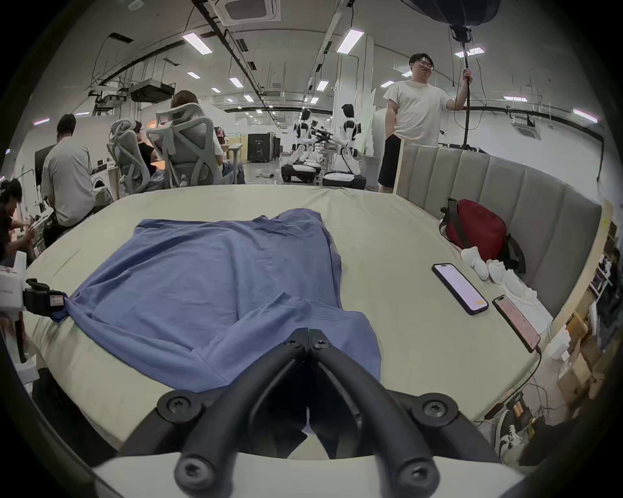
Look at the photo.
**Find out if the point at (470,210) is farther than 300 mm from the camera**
Yes

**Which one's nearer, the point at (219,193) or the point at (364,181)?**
The point at (219,193)

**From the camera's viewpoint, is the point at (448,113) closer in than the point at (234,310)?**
No

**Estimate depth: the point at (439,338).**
217 mm

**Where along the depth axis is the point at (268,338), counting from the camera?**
191 mm

